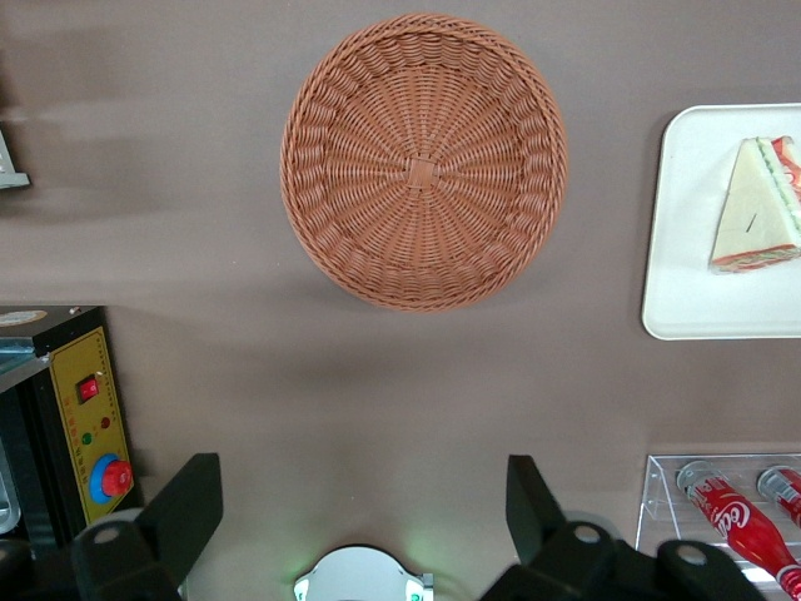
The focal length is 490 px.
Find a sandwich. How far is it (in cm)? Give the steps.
Pixel: (751, 208)
Opposite edges: (755, 138), (755, 268)
Size in the image = 268 - 138 = 130 px
Actual size ≈ 14.2 cm
Depth = focal length * actual size / size in the image = 490 * 14.2 / 130 = 53.5 cm
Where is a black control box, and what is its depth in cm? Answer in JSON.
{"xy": [74, 412], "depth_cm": 54.0}
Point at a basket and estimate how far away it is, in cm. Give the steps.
Pixel: (426, 160)
Opposite edges: (282, 154), (564, 171)
Size in the image = sqrt((564 - 282)^2 + (171 - 154)^2) = 283 px
Actual size ≈ 28.7 cm
Depth = focal length * actual size / size in the image = 490 * 28.7 / 283 = 49.7 cm
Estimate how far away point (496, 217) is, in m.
0.546
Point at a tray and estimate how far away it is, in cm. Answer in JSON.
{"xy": [696, 276], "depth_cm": 57.3}
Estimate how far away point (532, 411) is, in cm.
63.0
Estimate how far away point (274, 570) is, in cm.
71.1
